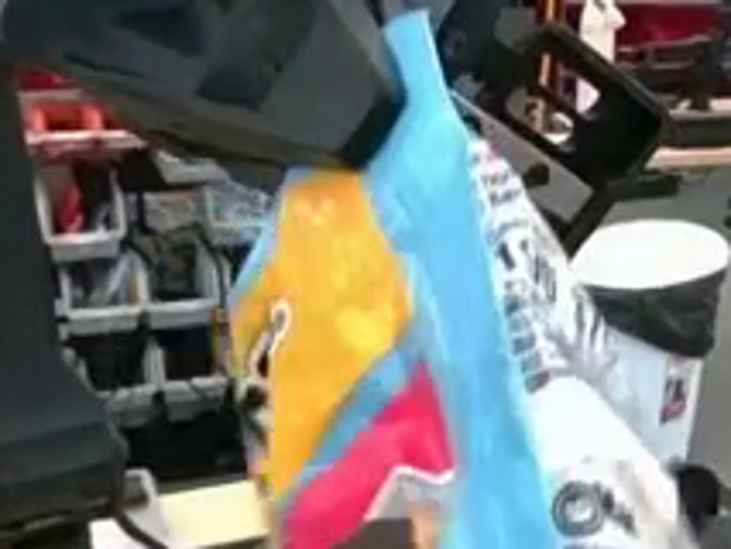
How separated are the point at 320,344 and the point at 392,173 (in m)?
0.023

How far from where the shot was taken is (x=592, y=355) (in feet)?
0.406

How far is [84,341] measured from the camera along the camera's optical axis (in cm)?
221.7

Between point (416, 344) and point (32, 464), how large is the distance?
1.641ft

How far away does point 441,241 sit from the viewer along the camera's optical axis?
0.123 m

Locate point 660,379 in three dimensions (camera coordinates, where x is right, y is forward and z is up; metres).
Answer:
(0.614, 2.257, -0.218)

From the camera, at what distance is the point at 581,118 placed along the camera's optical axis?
245 millimetres

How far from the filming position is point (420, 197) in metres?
0.129

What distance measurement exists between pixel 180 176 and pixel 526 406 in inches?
86.03

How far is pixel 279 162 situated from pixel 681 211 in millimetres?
4734

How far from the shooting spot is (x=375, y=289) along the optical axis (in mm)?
130

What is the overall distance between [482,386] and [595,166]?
0.486 ft

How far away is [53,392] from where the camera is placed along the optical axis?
0.585 metres

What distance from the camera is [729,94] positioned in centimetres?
298.0

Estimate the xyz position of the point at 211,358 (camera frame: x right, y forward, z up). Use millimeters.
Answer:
(-317, 2334, -179)

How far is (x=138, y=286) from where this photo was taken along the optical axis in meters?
2.228

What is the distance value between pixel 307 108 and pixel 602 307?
80.63 inches

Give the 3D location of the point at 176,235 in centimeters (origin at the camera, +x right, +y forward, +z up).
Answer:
(-37.7, 229.9, 7.5)
